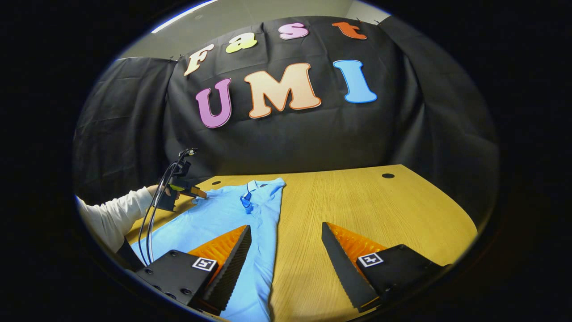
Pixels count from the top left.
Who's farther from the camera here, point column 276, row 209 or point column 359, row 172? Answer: point column 359, row 172
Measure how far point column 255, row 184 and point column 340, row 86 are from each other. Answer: 0.666 m
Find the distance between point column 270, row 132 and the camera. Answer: 0.707 m
